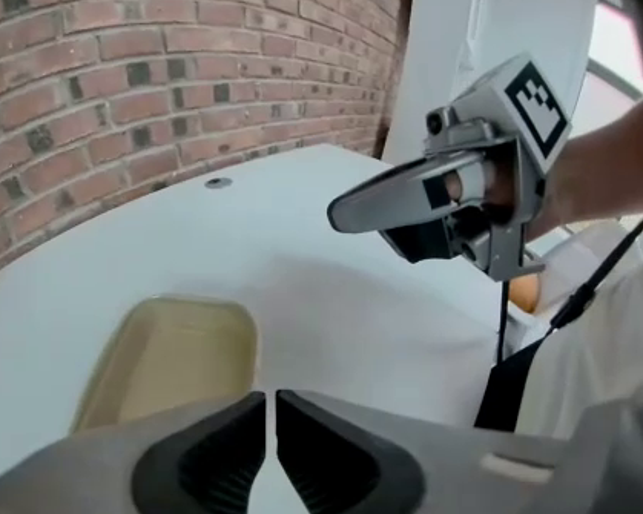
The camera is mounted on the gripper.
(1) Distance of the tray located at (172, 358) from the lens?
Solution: 16.4 cm
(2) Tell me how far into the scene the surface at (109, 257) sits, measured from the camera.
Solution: 24.2 cm
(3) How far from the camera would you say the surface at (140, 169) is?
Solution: 35.9 cm
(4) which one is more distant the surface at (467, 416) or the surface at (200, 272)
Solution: the surface at (200, 272)
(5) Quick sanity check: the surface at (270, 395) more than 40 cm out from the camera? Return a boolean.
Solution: false
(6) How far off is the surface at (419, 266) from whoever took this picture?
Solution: 34.3 cm
